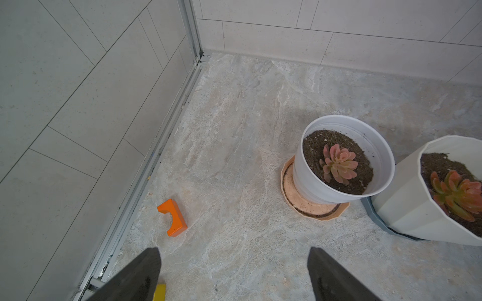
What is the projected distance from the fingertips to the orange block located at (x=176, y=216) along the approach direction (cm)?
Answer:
roughly 16.9 centimetres
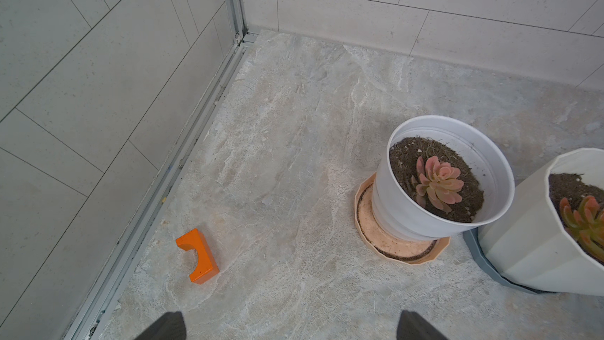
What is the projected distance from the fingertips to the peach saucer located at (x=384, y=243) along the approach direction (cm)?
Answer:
roughly 20.1 centimetres
